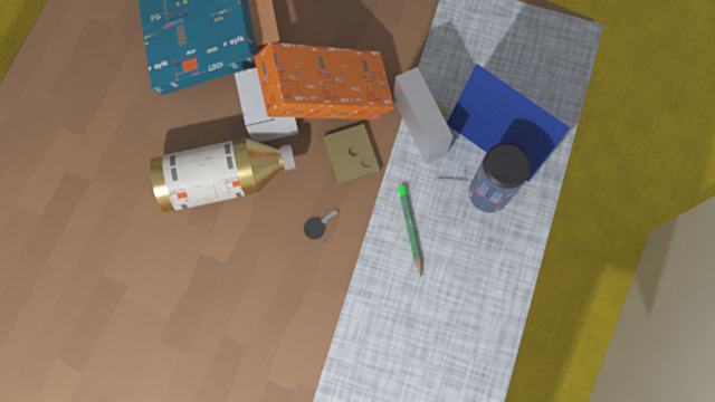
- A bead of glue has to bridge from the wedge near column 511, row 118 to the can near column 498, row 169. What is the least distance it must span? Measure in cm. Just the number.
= 1.5
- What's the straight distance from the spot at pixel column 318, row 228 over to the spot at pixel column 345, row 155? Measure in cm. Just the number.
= 9.8
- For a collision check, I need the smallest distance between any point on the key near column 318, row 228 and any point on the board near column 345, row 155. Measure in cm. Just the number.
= 3.3
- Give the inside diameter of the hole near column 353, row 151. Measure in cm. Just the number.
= 1.3
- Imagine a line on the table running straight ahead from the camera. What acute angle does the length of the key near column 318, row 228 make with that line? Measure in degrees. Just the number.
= 34
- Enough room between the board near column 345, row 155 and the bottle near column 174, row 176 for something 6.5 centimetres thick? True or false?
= false
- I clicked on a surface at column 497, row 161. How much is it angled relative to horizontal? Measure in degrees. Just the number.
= 0
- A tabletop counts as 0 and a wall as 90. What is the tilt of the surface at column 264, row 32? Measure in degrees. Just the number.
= 0
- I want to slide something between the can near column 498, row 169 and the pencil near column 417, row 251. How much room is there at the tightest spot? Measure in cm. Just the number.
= 7.5
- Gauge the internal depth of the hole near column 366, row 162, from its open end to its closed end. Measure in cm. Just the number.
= 0.3
